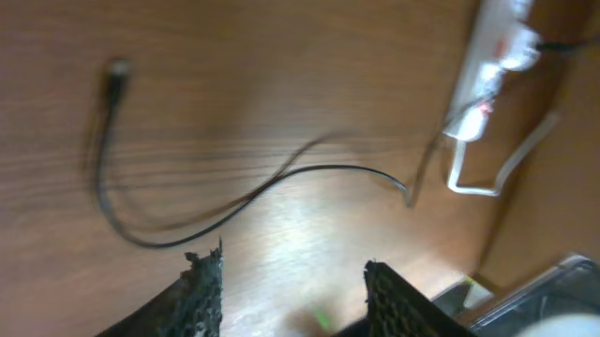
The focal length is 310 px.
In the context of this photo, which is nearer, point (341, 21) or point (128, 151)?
point (128, 151)

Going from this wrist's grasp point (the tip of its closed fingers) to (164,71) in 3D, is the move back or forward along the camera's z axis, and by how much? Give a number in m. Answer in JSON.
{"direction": "forward", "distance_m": 0.110}

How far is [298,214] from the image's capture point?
0.333 m

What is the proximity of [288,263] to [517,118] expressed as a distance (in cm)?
52.6

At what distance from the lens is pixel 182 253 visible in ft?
0.875

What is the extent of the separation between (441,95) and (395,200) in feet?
0.509

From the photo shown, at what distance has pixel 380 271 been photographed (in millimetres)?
85

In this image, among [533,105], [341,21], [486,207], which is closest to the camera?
[341,21]

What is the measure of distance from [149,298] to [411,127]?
344 mm

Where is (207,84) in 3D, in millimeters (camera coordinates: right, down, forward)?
(-69, -63, 225)

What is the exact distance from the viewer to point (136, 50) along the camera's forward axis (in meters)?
0.191

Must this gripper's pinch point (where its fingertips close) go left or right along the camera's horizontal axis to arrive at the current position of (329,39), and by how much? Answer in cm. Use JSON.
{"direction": "right", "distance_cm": 2.7}

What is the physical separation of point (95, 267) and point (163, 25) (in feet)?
0.600

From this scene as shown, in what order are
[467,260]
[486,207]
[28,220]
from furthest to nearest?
[467,260] → [486,207] → [28,220]

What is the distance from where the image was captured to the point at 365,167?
367mm

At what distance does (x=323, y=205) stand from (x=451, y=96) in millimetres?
240

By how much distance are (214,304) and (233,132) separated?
0.179 meters

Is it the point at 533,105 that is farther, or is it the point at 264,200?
the point at 533,105

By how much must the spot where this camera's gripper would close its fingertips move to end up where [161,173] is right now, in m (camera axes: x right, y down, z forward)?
(-0.104, -0.030, 0.135)

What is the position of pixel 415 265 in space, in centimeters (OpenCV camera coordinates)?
(21.5, 18.0, 56.7)

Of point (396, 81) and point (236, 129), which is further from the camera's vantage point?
point (396, 81)

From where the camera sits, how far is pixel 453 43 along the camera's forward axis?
375 mm

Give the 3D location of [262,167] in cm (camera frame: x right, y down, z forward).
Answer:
(-3.5, -0.2, 28.1)

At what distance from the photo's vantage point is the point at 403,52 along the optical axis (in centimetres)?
33.1

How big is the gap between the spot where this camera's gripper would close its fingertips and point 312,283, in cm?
32.5

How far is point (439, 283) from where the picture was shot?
67.9 cm

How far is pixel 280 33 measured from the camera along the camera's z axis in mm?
242
